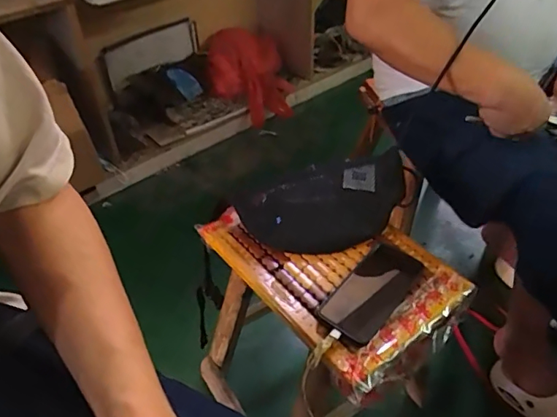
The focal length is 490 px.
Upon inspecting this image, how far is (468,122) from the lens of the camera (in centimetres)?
79.0

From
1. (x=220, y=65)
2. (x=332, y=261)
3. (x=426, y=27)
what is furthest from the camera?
(x=220, y=65)

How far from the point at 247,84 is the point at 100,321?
1.43 meters

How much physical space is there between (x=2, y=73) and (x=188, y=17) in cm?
146.1

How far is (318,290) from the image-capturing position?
696 millimetres

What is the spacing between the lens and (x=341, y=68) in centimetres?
192.1

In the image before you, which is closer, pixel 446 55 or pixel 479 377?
pixel 446 55

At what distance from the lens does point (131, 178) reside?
5.174ft

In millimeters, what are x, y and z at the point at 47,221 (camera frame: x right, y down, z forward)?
(-178, 10, 376)

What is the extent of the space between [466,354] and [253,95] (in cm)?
106.1

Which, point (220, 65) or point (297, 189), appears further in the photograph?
point (220, 65)

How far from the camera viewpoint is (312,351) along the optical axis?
0.63m

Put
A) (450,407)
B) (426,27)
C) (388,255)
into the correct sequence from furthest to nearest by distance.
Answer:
(388,255) → (450,407) → (426,27)

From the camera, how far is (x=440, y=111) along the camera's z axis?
0.84m

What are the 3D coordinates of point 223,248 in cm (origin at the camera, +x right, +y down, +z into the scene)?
(-8.5, 6.3, 76.0)

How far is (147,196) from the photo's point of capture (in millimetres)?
1597

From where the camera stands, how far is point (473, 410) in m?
1.01

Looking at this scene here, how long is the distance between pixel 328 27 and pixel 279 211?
1.43 m

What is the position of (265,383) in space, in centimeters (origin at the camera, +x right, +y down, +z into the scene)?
(-3.1, 41.5, 115.2)

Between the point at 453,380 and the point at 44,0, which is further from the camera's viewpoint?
the point at 44,0

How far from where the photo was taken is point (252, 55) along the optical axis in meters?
1.65

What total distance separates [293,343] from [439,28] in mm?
761

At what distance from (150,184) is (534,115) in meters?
1.21
